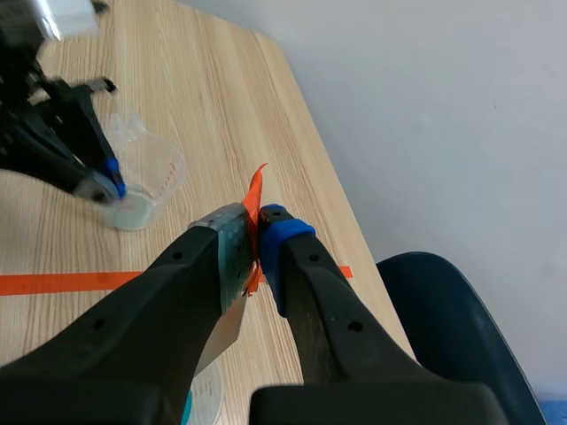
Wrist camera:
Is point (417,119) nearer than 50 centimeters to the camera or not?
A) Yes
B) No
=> B) No
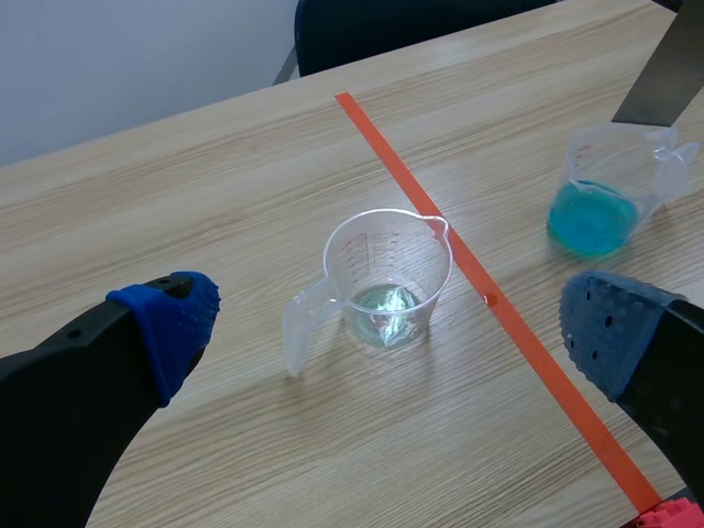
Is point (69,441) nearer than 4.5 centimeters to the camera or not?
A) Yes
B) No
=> B) No
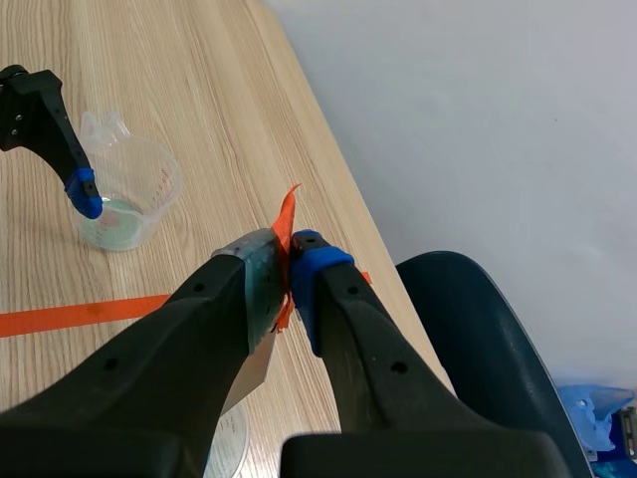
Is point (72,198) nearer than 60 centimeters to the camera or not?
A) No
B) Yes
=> B) Yes
